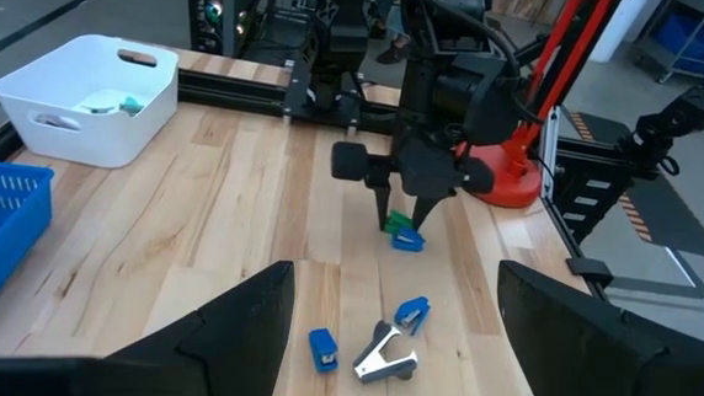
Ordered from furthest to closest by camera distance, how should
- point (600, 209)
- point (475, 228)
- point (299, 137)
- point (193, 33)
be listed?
1. point (193, 33)
2. point (600, 209)
3. point (299, 137)
4. point (475, 228)

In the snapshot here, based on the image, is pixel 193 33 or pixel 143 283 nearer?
pixel 143 283

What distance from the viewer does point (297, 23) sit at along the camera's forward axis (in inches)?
109.10

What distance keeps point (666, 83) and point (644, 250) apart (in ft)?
10.30

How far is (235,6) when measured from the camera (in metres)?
1.78

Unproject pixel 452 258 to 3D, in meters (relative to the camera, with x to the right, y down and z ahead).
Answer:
(0.125, 0.076, 0.491)

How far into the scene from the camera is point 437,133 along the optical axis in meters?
0.40

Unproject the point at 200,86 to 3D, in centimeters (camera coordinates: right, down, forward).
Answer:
(-25.0, -18.3, 66.4)

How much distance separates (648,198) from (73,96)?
2881 millimetres

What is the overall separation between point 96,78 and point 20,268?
335 mm

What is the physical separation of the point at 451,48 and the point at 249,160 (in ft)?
1.04

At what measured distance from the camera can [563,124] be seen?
2.85m

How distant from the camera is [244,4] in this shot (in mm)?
2086

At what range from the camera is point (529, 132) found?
1.874ft

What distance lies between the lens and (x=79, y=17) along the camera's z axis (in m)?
2.70

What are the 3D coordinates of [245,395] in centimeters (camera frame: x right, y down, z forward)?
(-2.0, 3.7, 7.3)

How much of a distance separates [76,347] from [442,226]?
1.354 feet

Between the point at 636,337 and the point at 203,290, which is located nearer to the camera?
the point at 636,337

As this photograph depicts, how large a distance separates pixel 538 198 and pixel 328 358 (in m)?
0.45

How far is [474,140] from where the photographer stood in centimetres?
35.8

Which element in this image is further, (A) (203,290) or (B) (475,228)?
(B) (475,228)

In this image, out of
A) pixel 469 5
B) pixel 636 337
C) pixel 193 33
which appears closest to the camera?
pixel 636 337

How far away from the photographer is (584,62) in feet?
1.74
